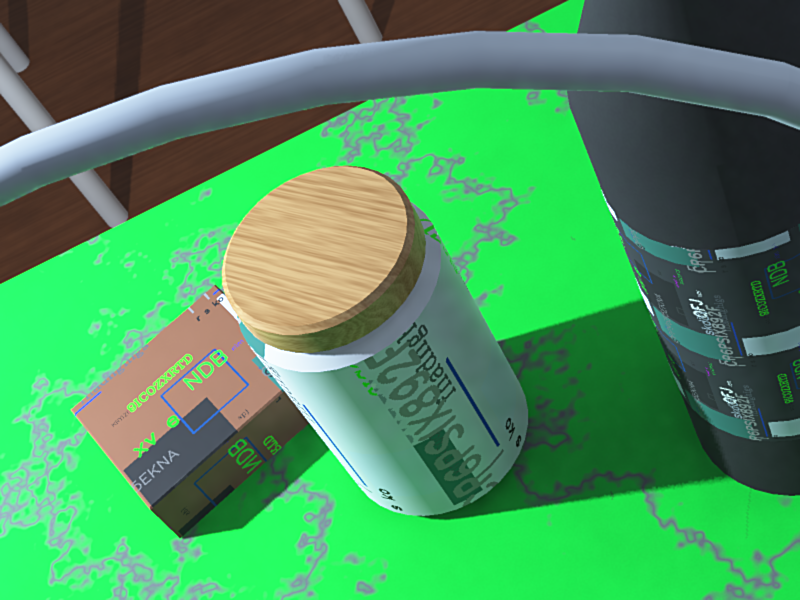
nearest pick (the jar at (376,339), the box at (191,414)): the jar
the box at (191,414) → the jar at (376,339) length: 15 centimeters
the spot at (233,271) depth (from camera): 50 centimeters
